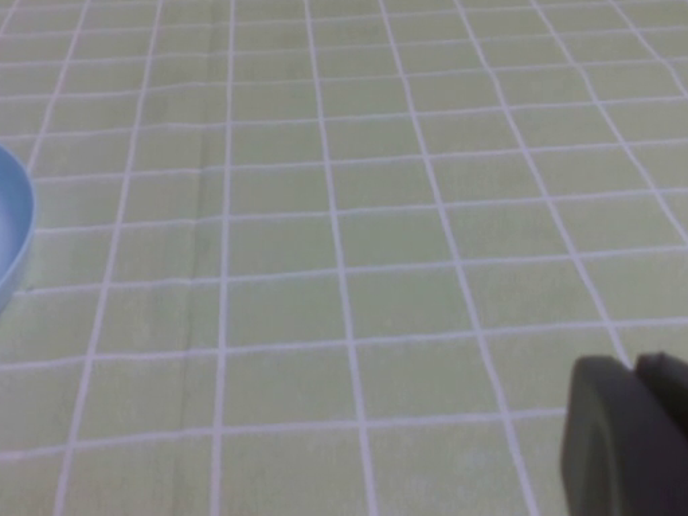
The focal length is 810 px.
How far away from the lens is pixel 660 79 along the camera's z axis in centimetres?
47.6

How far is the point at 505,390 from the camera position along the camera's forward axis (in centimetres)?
30.3

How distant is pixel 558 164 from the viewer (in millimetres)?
414

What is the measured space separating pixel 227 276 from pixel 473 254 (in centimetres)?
10.9

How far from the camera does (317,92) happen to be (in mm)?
473

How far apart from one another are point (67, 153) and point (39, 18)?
0.581 ft

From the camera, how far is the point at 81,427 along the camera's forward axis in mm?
292

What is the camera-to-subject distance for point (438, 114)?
45.1 centimetres

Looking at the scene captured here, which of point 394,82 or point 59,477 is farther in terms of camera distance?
point 394,82

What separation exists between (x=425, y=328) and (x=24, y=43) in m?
0.35

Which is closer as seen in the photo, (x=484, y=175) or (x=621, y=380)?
(x=621, y=380)

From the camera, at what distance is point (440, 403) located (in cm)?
29.8

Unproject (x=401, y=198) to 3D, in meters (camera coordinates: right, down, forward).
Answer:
(0.028, -0.029, 0.394)

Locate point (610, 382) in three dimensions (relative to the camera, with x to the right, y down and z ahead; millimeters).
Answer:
(35, 16, 108)

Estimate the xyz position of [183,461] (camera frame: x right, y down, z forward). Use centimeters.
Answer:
(-5.5, 7.0, 28.0)

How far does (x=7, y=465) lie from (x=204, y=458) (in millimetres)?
68

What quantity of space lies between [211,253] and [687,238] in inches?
8.34

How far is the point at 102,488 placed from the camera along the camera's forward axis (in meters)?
0.27

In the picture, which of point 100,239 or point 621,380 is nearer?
point 621,380

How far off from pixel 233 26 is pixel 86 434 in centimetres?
33.2

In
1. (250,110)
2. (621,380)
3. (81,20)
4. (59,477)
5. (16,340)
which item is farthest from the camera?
(81,20)

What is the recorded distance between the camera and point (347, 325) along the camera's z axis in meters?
0.33

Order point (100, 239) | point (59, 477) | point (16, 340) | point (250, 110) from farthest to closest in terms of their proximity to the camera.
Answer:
point (250, 110) → point (100, 239) → point (16, 340) → point (59, 477)
